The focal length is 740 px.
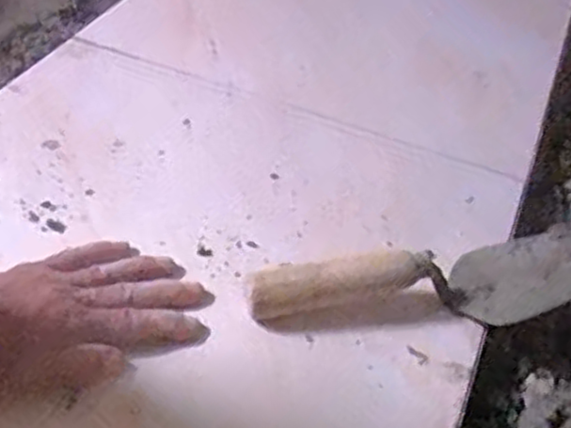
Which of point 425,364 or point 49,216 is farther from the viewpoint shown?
point 49,216

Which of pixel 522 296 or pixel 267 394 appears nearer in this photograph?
pixel 267 394

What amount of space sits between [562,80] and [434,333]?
2.003 ft

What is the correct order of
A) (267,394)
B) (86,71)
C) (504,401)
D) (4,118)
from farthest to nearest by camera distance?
(86,71) → (4,118) → (504,401) → (267,394)

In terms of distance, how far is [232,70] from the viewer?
2.709 ft

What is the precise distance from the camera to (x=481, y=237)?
0.703m

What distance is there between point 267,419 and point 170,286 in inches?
4.77

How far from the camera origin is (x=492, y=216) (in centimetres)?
69.4

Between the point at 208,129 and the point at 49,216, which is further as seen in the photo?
the point at 208,129

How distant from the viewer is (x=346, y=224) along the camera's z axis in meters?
0.633

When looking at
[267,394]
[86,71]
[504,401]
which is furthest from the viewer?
[86,71]

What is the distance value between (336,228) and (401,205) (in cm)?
15.3

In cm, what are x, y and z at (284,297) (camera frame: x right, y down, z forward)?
(-0.1, 6.0, 52.7)

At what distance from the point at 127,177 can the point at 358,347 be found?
262mm

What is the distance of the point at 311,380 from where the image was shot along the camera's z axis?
516mm

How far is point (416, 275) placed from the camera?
54.7 cm

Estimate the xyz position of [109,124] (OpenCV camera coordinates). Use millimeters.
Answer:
(-168, -85, 707)

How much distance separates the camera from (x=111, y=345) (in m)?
0.497

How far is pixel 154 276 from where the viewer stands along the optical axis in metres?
0.551

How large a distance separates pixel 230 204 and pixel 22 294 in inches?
8.14

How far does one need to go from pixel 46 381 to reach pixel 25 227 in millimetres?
169

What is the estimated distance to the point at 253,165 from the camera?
2.259ft

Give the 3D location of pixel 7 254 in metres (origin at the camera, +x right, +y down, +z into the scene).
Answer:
(-0.213, 0.031, 0.566)
